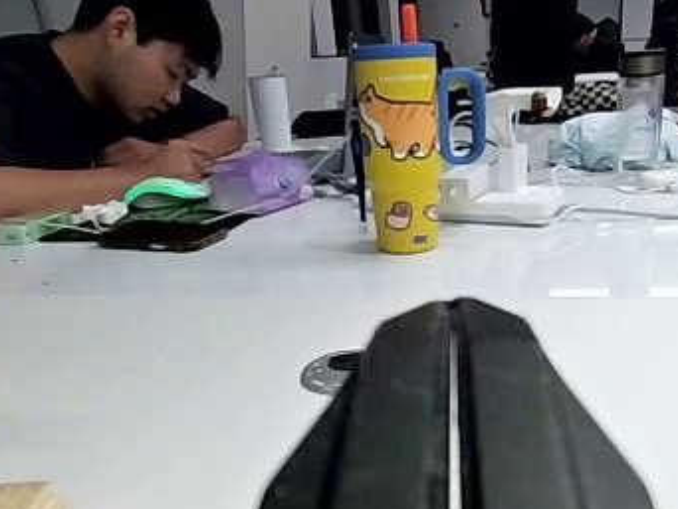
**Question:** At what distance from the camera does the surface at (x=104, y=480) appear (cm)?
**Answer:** 32.1 centimetres.

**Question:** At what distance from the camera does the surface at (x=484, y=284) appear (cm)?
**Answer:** 52.2 centimetres.

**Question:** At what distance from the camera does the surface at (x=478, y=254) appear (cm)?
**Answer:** 60.8 centimetres.

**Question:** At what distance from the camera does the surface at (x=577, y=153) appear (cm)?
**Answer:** 98.7 centimetres.

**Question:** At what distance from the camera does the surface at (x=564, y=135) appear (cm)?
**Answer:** 101.2 centimetres.

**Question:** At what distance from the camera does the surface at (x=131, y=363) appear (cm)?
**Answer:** 44.9 centimetres.

